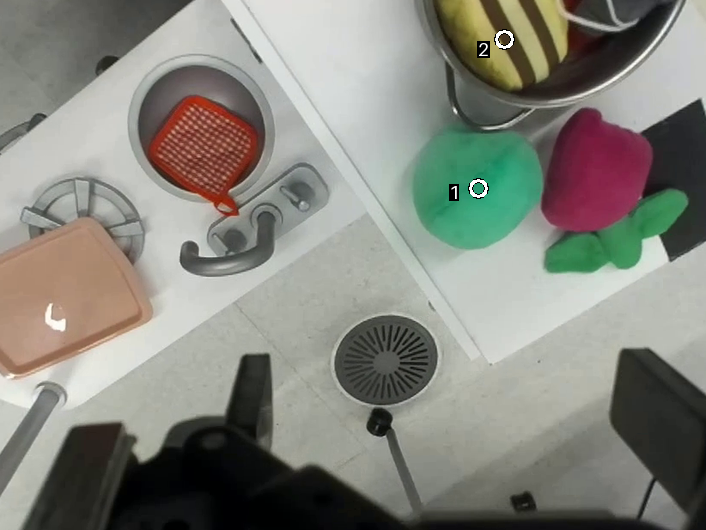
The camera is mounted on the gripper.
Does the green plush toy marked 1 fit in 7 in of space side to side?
yes
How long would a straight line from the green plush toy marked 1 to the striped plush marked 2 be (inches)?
approximately 2.7 in
